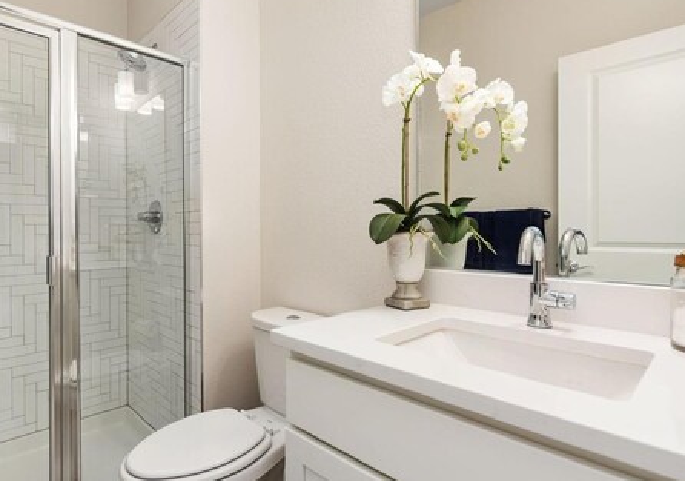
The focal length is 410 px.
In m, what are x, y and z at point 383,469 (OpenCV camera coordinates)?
(0.06, 0.36, 0.63)

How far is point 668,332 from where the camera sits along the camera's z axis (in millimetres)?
818

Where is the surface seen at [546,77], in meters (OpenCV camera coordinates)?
(0.46, -0.38, 1.00)

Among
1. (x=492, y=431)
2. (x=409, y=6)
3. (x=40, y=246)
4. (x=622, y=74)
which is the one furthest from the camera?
(x=40, y=246)

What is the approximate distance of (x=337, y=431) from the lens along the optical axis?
704 millimetres

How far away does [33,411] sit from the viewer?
1.45 m

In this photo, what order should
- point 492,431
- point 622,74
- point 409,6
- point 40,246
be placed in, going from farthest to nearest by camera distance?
point 40,246, point 409,6, point 622,74, point 492,431

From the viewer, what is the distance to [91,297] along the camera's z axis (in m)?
1.51

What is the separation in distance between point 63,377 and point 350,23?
153 cm

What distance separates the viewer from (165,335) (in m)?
1.63

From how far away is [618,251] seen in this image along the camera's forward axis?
0.90 meters

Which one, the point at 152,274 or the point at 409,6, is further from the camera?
the point at 152,274

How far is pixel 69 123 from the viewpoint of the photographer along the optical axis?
4.49ft

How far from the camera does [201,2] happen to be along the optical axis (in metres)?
1.51

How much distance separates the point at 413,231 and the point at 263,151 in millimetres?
873

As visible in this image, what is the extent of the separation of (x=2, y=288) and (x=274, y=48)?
1.44 metres

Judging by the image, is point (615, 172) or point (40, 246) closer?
point (615, 172)

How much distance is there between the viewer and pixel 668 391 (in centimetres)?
55

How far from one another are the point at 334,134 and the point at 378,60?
0.26 meters

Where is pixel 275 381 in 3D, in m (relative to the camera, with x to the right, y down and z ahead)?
(-0.23, 0.47, 1.33)

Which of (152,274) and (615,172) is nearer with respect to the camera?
(615,172)

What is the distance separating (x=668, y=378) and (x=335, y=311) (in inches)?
36.2

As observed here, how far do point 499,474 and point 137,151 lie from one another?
1686 mm
